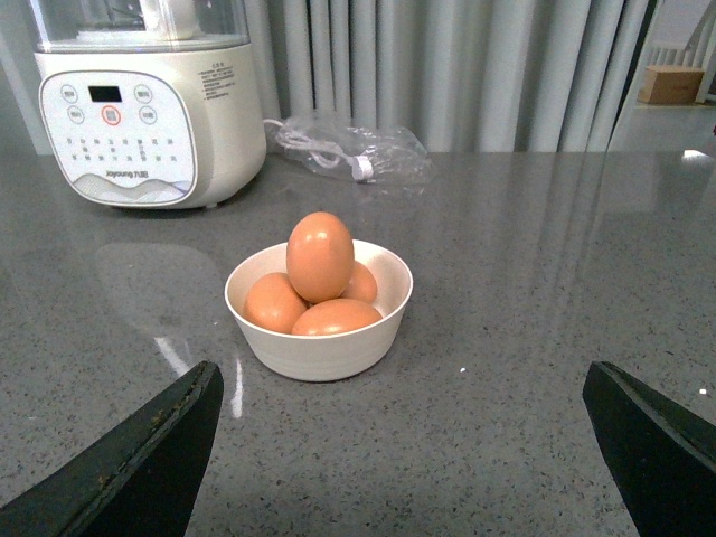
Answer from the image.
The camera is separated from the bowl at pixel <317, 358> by 249 millimeters.
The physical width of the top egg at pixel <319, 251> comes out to 40 millimeters.
